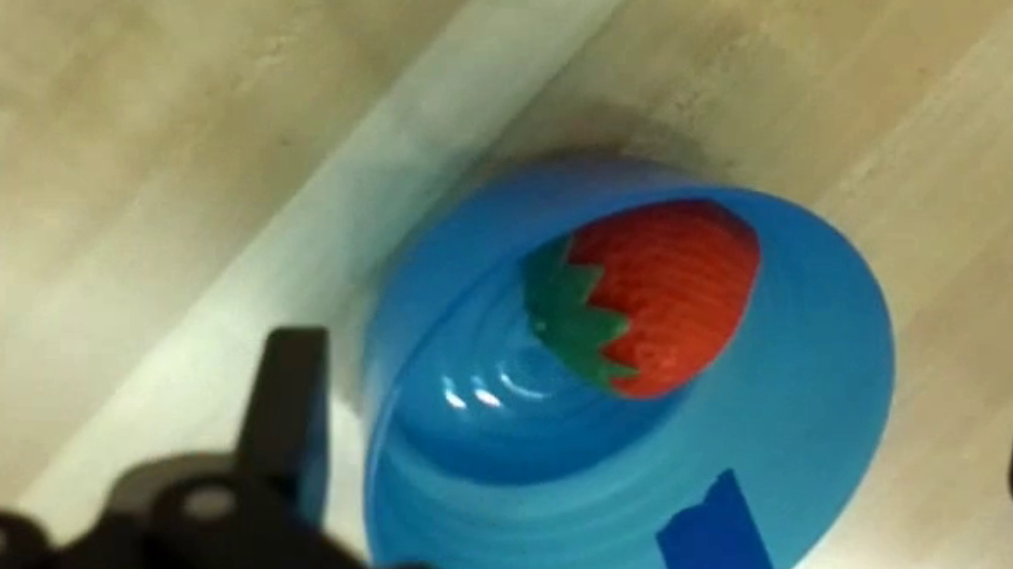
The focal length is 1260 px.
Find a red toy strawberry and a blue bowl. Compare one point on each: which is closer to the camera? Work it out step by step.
Red toy strawberry: pixel (641, 283), depth ≈ 25.3 cm
Blue bowl: pixel (619, 512), depth ≈ 31.8 cm
Compare the depths: 25.3 < 31.8
Closer: red toy strawberry
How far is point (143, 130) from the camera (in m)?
0.252
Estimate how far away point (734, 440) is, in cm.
31.3
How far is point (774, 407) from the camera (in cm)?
30.6
